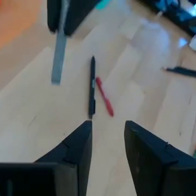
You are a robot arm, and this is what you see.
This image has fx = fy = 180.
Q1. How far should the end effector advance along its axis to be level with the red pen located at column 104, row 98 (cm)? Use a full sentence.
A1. Along the tool axis, the red pen located at column 104, row 98 sits beyond the tool tip by 24.3 cm.

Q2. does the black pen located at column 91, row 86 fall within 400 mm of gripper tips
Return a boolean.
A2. True

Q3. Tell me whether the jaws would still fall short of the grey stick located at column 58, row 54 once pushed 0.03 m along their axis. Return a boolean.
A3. True

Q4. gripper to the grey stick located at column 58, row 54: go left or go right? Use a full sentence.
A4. The grey stick located at column 58, row 54 lies to the gripper's left.

